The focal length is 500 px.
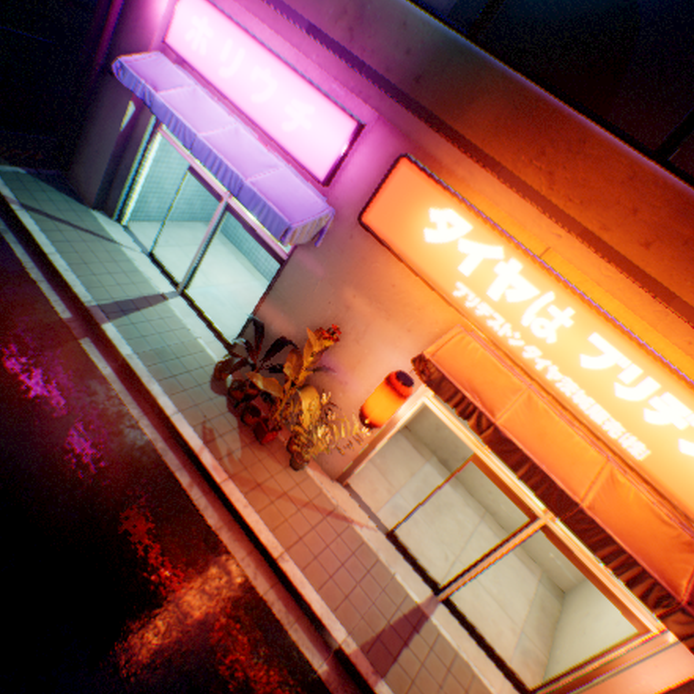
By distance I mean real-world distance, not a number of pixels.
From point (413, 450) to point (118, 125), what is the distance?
9.30 m

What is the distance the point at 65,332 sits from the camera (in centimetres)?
837

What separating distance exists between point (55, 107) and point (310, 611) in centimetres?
1275

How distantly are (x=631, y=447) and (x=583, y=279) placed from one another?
2.16m

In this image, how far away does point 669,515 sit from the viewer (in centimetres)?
660

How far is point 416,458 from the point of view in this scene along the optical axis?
36.4 feet

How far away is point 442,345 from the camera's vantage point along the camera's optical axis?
279 inches

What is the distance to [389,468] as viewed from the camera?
10.4 m

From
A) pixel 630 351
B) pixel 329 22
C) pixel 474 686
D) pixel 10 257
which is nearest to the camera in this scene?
pixel 630 351

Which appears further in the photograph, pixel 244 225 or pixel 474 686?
pixel 244 225

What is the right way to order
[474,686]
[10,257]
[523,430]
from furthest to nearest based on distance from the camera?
[10,257]
[474,686]
[523,430]

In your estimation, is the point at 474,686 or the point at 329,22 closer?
the point at 329,22

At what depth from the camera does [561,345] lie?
6587 mm

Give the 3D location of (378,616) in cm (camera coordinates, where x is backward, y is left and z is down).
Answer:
(-777, -44, 393)

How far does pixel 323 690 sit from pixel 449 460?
5.59 meters

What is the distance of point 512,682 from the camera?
27.3 feet

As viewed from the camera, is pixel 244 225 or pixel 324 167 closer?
pixel 324 167

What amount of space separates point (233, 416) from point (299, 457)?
1372mm

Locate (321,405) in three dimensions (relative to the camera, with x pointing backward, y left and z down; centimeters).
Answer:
(-899, 47, 100)

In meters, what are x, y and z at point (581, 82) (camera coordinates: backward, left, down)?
(-6.31, -2.96, -3.37)

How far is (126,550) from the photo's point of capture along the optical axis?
6.54 meters

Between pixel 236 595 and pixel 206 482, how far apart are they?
5.58ft

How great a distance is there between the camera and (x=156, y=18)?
29.0 ft
